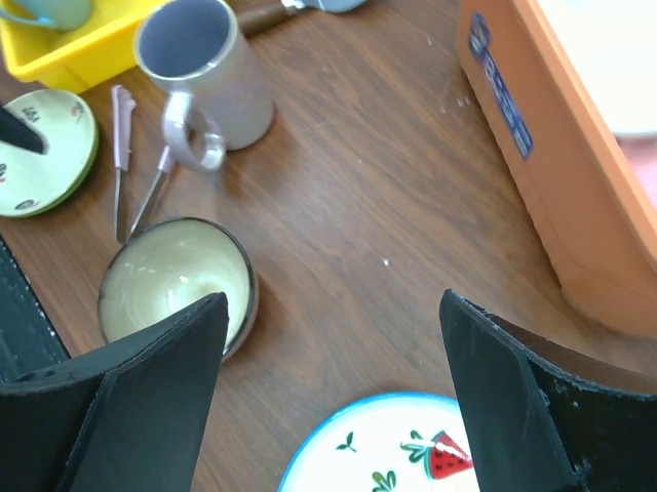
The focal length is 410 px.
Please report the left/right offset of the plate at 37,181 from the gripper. left 32.5 centimetres
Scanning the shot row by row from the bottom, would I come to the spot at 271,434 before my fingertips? yes
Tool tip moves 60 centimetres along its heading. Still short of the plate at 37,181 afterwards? no
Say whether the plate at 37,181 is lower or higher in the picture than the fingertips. higher
